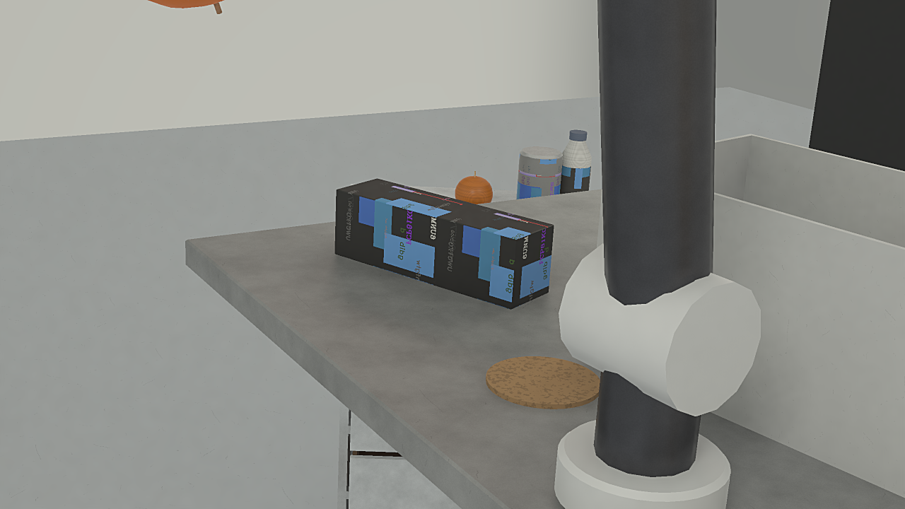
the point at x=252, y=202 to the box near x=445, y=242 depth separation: 330.2 cm.
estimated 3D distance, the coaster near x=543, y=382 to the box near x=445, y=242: 23.5 cm.
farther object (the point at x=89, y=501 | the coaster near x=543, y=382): The point at x=89, y=501.
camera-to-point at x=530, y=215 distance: 143.5 cm.
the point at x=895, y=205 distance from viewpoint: 102.6 cm.
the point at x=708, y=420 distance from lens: 94.6 cm.
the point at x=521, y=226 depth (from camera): 115.9 cm.
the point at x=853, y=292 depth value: 84.8 cm.
